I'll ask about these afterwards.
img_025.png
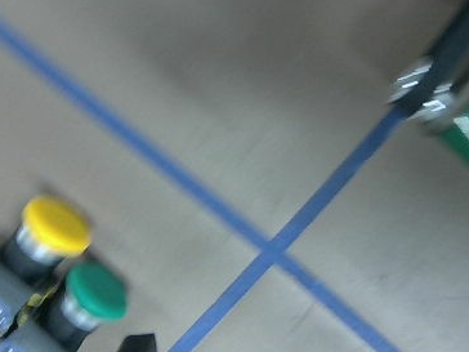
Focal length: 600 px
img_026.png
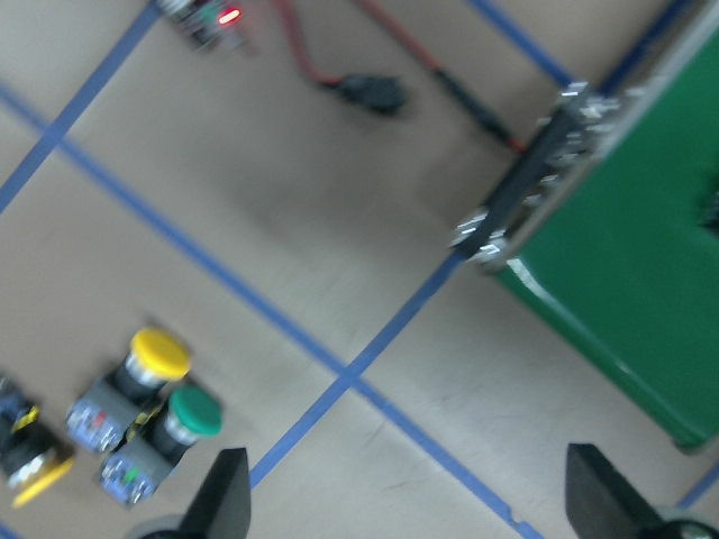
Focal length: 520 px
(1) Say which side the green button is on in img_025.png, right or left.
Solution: left
